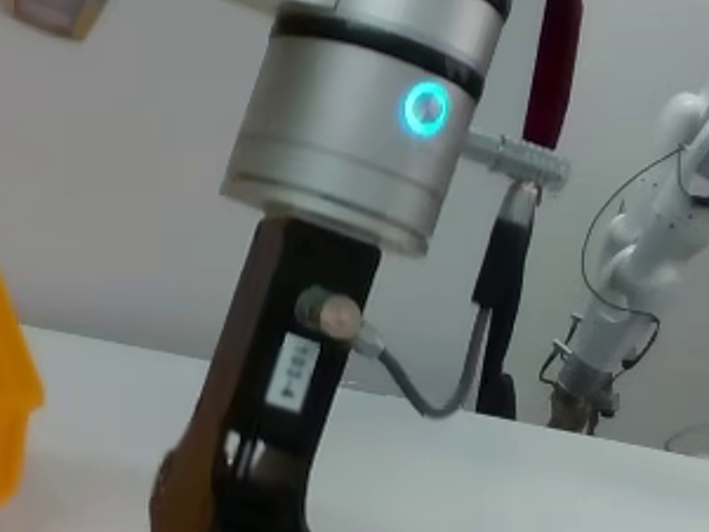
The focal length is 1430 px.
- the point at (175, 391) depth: 28.5 in
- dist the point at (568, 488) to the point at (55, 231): 12.6 in
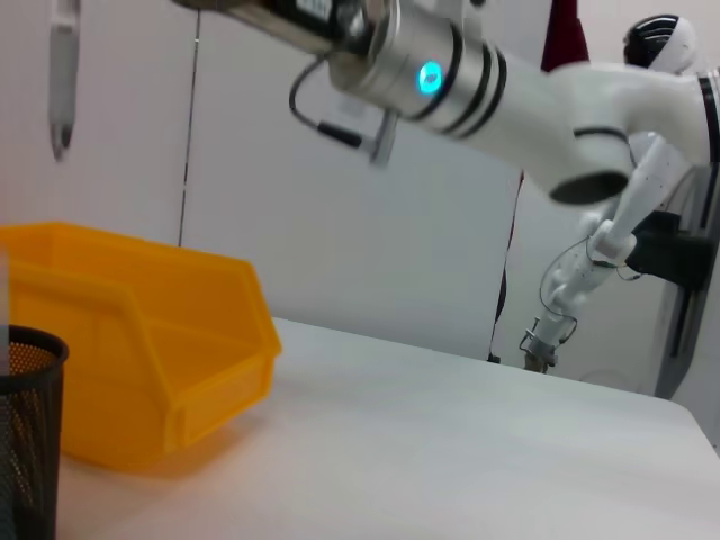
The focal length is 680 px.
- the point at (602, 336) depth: 87.6 in
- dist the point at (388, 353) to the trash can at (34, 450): 18.5 in
